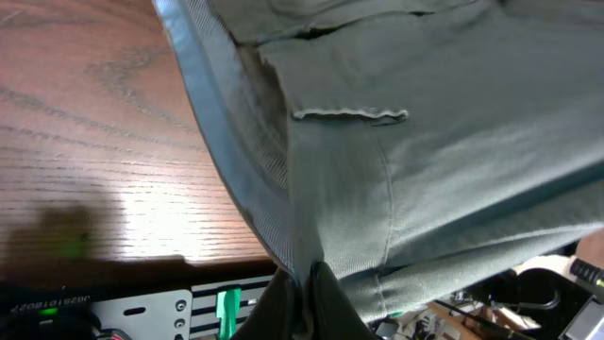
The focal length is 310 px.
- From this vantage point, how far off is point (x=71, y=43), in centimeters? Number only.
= 20.2
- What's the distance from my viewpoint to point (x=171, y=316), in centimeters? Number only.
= 26.3
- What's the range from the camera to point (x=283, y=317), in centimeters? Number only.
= 6.2
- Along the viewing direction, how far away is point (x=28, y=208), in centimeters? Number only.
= 21.8
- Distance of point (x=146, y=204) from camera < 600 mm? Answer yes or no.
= yes
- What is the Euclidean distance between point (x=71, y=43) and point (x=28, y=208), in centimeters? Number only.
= 12.1
